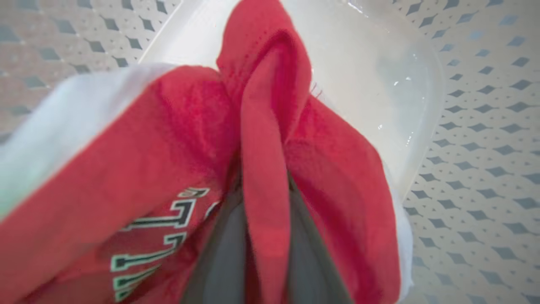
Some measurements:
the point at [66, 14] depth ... 7.3 cm.
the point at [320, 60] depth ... 13.4 cm.
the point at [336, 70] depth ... 13.5 cm.
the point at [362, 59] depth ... 13.6 cm.
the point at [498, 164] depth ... 9.7 cm.
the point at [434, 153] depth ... 12.9 cm.
